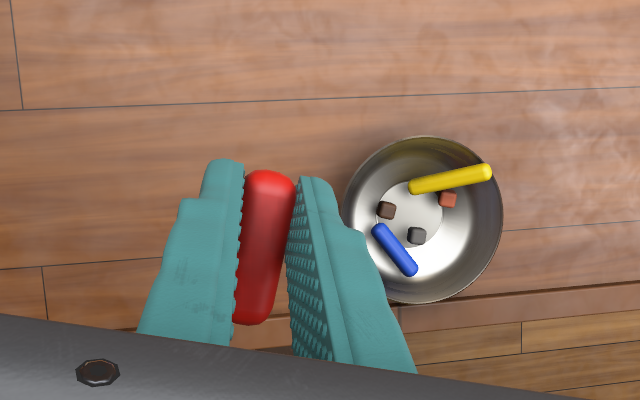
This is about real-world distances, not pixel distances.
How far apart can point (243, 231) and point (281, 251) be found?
0.54 inches

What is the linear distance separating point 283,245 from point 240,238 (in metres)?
0.01

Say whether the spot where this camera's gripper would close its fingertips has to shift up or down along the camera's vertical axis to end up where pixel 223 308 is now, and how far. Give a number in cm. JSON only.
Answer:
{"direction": "down", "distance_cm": 1.9}

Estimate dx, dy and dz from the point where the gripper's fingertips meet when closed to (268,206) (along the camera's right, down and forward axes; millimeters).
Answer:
(3, 1, -15)

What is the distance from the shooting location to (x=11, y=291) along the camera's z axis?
0.58 m

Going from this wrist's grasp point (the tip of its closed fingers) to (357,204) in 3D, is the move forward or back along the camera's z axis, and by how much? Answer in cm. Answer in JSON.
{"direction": "forward", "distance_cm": 42.3}

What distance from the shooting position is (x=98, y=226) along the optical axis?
58.5 centimetres

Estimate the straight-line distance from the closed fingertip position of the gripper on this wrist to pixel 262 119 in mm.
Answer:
422

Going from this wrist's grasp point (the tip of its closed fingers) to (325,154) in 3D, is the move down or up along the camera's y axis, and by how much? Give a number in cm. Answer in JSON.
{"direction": "up", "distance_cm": 5.0}

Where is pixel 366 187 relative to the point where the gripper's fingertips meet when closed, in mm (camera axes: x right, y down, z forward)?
(69, -14, 423)

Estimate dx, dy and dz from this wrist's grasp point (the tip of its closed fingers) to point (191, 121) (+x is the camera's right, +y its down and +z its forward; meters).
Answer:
(-0.115, -0.082, 0.400)

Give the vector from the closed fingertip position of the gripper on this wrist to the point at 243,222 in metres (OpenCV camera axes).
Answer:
(-0.005, 0.006, -0.014)

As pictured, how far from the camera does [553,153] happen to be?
2.143 feet

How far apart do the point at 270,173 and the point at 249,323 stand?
47 millimetres

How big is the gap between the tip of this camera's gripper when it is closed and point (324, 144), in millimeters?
430

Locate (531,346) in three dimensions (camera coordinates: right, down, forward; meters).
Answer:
(0.620, 0.430, 1.647)

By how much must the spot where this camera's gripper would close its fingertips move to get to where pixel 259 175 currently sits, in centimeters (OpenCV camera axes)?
(0.0, -0.8, -1.3)

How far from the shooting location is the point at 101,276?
592 millimetres

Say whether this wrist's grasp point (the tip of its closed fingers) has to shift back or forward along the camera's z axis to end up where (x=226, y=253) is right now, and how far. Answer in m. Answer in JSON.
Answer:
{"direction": "back", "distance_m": 0.064}

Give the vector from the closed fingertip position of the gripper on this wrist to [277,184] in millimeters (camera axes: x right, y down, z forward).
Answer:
(5, -5, -14)
